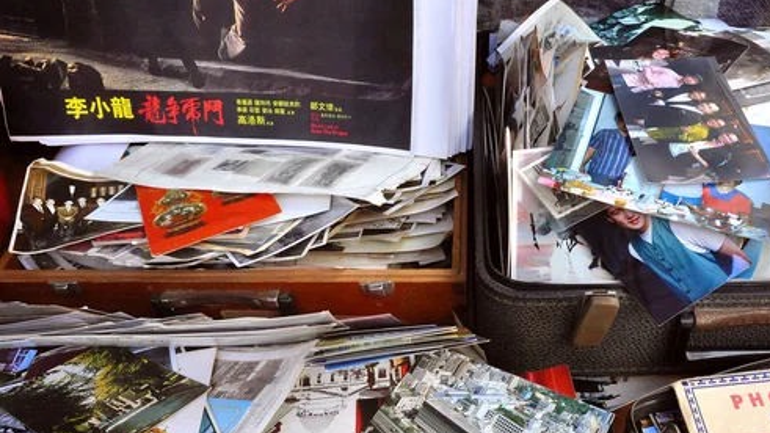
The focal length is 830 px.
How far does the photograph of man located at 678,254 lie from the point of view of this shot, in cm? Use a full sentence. Along the camera's viewing axis, the photograph of man located at 678,254 is 65.6 cm out.
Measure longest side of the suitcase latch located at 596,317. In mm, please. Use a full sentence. Taking its longest dimension, the suitcase latch located at 596,317 measures about 49 mm.
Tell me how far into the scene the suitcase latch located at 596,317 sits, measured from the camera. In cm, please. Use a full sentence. The suitcase latch located at 596,317 sits 65.6 cm from the camera.
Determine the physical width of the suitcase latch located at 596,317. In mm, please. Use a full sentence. To grasp the suitcase latch located at 596,317, the gripper must open about 25 mm.
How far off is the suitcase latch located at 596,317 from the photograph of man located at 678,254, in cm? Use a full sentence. The distance separating the photograph of man located at 678,254 and the suitcase latch located at 596,317 is roughly 8.1 cm.
